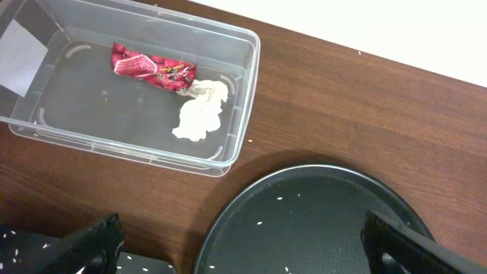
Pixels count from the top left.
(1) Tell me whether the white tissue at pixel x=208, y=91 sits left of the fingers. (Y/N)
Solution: Y
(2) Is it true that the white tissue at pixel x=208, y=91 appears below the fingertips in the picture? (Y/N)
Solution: N.
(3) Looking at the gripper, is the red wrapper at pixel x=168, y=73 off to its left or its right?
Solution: Confirmed: left.
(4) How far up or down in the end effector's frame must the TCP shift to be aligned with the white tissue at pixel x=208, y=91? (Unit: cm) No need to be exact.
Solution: It's 3 centimetres down in the gripper's frame.
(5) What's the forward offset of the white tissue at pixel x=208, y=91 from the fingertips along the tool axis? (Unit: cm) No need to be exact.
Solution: The white tissue at pixel x=208, y=91 is 29 centimetres ahead.
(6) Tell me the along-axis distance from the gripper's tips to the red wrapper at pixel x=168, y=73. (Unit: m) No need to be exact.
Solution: That'd be 0.32 metres.
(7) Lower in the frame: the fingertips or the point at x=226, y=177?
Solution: The fingertips are lower in the frame.
